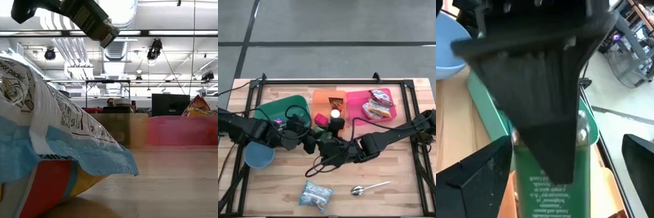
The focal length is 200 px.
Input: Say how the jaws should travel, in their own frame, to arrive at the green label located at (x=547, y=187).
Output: Left 0.013m, down 0.023m, back 0.006m
